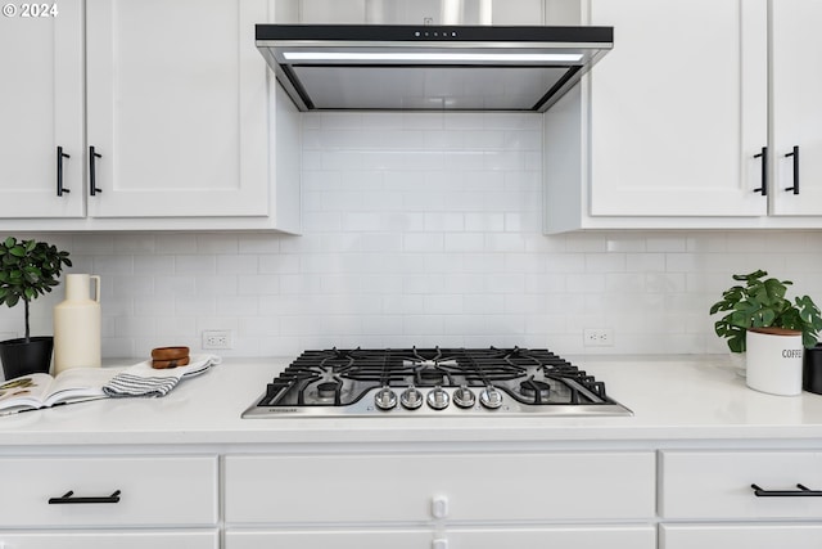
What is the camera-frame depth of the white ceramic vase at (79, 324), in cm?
146.3
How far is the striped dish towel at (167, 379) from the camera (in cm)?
130.2
